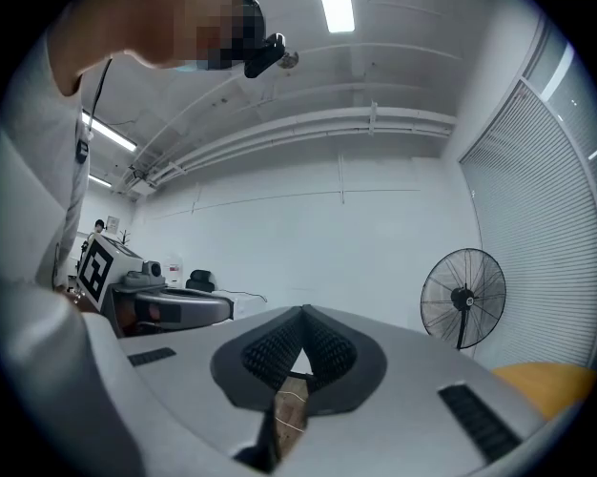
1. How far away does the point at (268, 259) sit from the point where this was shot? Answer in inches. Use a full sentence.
In camera coordinates, the point at (268, 259) has a depth of 68.3 in.
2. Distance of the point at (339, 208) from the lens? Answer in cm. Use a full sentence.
The range from the camera to the point at (339, 208) is 161.0 cm.
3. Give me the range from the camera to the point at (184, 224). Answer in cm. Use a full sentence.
Relative to the camera, the point at (184, 224) sits at a depth of 242.2 cm.
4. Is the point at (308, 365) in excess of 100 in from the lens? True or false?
False
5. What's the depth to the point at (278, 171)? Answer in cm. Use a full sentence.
The point at (278, 171) has a depth from the camera of 197.0 cm.
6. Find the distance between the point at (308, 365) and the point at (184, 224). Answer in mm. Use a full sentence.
distance from the point at (308, 365) to the point at (184, 224) is roughly 3091 mm
